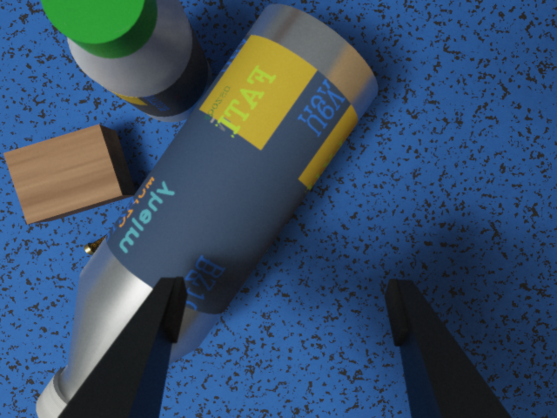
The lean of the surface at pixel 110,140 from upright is 0 deg.
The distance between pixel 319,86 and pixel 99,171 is 10.9 centimetres.
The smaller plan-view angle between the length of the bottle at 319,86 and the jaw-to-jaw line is 55 deg.
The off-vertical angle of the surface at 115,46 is 0 deg.
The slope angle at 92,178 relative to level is 0 deg.
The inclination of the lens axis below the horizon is 87 deg.
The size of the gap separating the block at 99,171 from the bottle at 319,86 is 1.0 centimetres.
